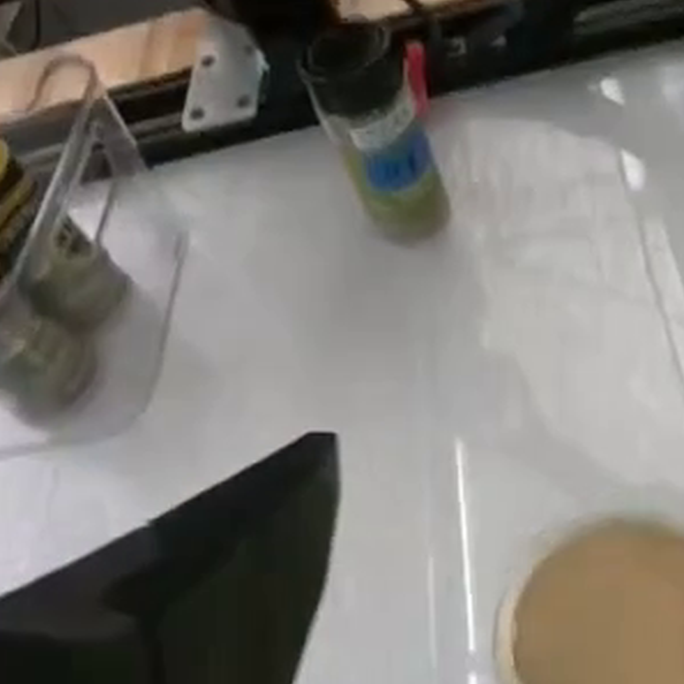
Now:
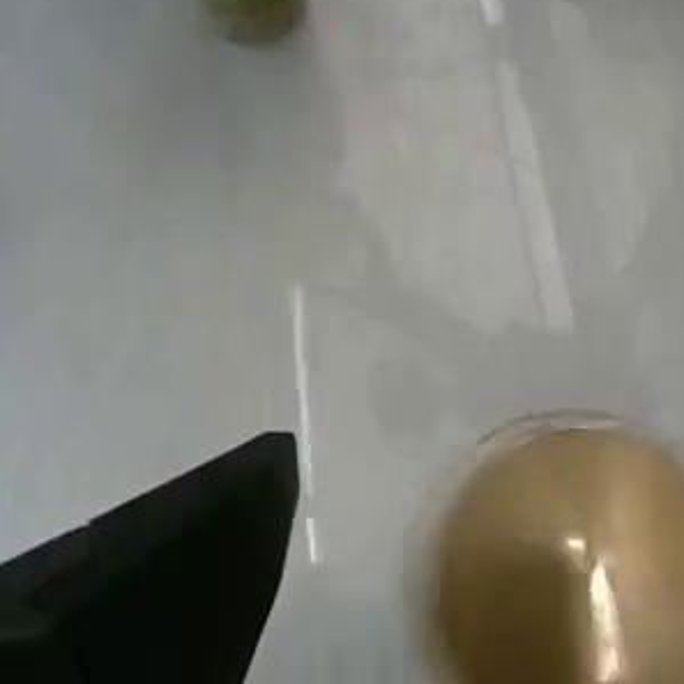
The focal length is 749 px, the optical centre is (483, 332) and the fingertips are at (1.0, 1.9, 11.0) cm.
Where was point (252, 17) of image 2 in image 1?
[407, 225]
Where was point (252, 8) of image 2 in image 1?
[406, 219]
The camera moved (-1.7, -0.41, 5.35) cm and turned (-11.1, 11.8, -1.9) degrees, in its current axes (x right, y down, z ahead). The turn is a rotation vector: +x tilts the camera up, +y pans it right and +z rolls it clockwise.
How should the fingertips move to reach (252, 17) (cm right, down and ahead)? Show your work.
In image 1: (407, 225)
Lens distortion: small, but the point shifts too little to triangulate reliably
Estimated depth ≈ 29.8 cm
Right of the camera = (x - centre x) · depth / focal length = (252 - 483) · 29.8 / 749 = -9.2 cm
Down from the camera = (y - centre y) · depth / focal length = (17 - 332) · 29.8 / 749 = -12.5 cm
Offset = (right, down, depth) - fingertips = (-9.2, -12.5, 29.8) - (1.0, 1.9, 11.0) = (-10.2, -14.4, 18.8) cm
Between the fingers? no
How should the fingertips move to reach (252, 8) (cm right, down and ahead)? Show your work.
In image 1: (406, 219)
Lens distortion: too large to triangulate
Estimated depth ≈ 29.6 cm
Right of the camera = (x - centre x) · depth / focal length = (252 - 483) · 29.6 / 749 = -9.1 cm
Down from the camera = (y - centre y) · depth / focal length = (8 - 332) · 29.6 / 749 = -12.8 cm
Offset = (right, down, depth) - fingertips = (-9.1, -12.8, 29.6) - (1.0, 1.9, 11.0) = (-10.1, -14.7, 18.6) cm
Between the fingers? no
